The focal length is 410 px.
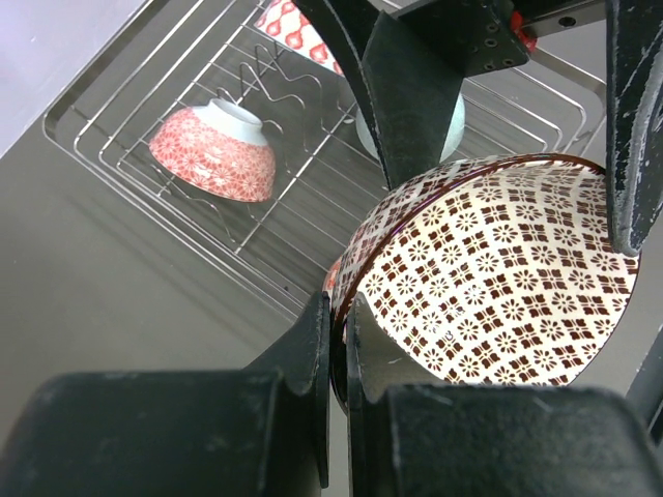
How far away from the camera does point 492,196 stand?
0.157m

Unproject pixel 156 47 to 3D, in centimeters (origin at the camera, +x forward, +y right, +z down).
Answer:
(49.7, -22.3, -25.1)

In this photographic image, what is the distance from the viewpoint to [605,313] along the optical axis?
6.25 inches

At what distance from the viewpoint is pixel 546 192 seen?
0.144 meters

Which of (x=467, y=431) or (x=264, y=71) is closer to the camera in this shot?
(x=467, y=431)

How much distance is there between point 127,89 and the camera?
1.594 ft

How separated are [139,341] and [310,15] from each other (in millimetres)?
366

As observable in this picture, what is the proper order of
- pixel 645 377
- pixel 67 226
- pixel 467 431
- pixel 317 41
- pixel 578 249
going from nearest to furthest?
pixel 467 431 → pixel 578 249 → pixel 317 41 → pixel 645 377 → pixel 67 226

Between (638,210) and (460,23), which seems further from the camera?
(460,23)

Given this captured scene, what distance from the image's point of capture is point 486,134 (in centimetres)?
44.4

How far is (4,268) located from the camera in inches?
17.42

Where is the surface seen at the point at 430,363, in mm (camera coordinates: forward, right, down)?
(181, 42, 51)

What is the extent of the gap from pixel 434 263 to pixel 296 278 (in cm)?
25.9

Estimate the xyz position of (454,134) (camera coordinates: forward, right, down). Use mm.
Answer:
(393, 114, -112)

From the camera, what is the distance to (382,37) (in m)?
0.172

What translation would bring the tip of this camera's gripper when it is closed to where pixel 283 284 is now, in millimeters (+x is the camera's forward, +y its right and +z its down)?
(270, -56, 17)

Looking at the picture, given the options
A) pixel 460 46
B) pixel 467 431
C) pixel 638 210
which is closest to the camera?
pixel 467 431

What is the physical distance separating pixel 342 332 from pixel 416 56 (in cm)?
13.8

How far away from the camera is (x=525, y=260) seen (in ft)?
0.566

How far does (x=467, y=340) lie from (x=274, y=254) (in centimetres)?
27.6

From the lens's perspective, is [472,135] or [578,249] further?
[472,135]

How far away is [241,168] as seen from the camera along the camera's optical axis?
337mm

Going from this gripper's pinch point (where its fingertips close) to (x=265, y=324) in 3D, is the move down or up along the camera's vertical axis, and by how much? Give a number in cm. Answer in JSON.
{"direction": "down", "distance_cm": 5.7}

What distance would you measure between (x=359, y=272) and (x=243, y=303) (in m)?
0.323

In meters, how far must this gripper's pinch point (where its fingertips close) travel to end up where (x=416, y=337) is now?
0.052

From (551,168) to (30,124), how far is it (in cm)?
58.1

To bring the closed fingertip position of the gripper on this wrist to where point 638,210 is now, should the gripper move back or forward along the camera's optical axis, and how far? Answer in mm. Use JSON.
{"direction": "back", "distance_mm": 37}
